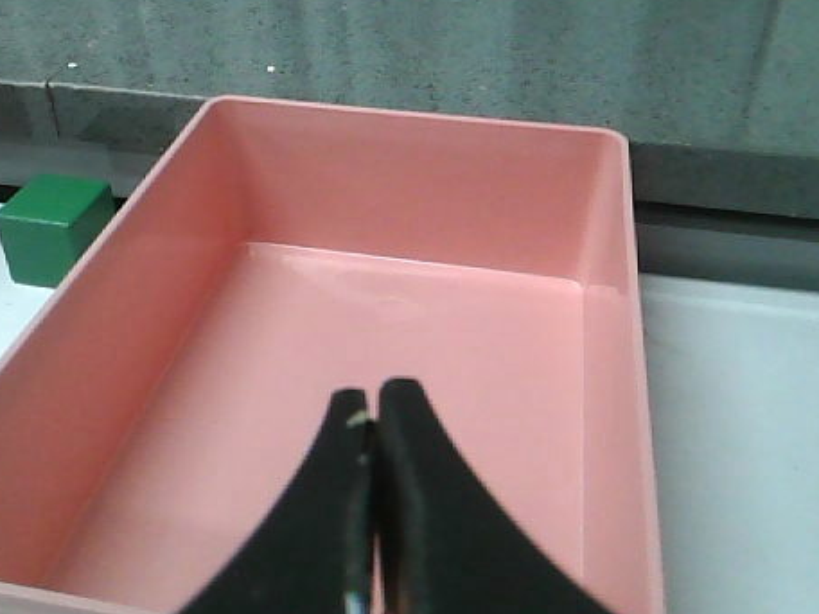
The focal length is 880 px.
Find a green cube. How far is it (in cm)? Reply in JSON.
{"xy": [58, 214], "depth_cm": 51.0}
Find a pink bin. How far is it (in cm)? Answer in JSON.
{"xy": [306, 250], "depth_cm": 55.7}
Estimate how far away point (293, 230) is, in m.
0.56
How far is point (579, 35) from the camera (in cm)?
63.2
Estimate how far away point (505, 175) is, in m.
0.51
